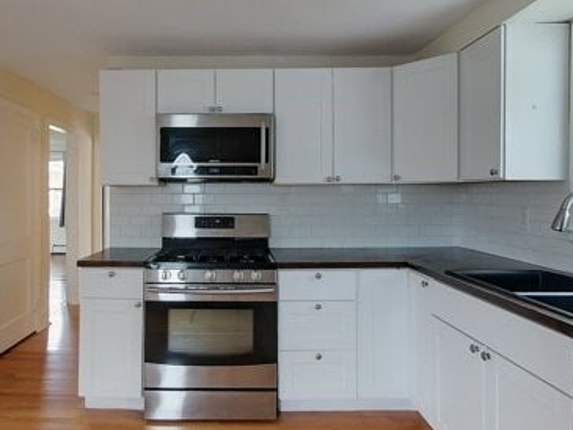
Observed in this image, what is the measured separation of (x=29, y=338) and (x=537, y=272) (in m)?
3.96

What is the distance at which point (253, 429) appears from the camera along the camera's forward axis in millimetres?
2635

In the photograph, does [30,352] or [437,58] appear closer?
[437,58]

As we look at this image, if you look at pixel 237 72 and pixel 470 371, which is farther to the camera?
pixel 237 72

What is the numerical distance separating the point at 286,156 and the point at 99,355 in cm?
173

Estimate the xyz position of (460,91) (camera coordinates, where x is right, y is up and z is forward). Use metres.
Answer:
(1.01, 0.73, 2.82)

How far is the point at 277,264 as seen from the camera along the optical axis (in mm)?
2725

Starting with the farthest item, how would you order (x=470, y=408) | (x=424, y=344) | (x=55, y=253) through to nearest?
(x=55, y=253) > (x=424, y=344) > (x=470, y=408)

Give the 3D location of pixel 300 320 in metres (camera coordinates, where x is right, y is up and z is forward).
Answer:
(0.07, -0.63, 2.79)

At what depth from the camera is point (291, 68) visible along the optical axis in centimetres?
329

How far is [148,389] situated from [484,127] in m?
2.37

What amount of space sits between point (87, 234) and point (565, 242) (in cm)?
462

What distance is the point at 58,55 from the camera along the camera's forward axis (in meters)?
3.18

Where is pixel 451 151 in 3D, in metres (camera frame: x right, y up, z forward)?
(0.97, 0.39, 2.89)

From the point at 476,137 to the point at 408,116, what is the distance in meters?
0.52

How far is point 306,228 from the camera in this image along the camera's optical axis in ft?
11.1

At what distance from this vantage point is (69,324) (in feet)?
14.8

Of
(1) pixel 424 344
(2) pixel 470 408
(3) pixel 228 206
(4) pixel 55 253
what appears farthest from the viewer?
(4) pixel 55 253

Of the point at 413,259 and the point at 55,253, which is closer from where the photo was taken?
the point at 413,259

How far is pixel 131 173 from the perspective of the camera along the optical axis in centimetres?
299

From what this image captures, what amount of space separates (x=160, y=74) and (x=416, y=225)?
210cm

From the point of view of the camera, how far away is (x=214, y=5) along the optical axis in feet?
7.96

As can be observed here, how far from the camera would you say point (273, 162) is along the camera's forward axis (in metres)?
3.06
